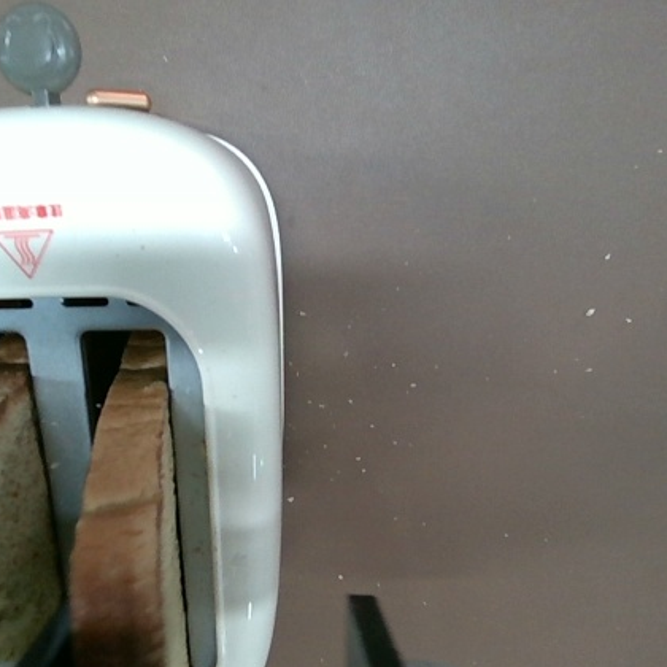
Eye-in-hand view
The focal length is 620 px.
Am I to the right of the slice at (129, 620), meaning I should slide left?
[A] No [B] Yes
[B]
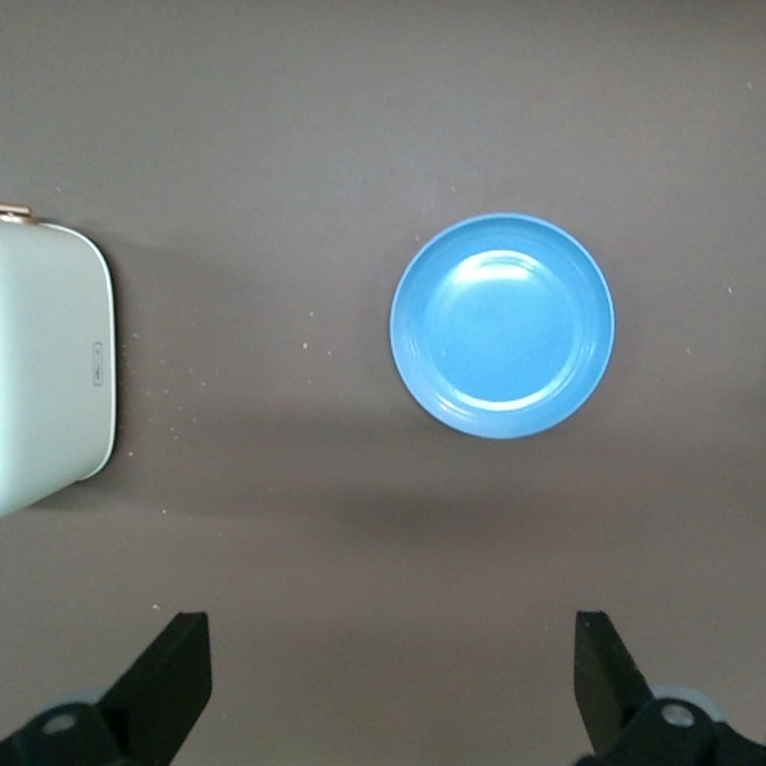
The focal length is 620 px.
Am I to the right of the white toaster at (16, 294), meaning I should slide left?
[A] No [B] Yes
[B]
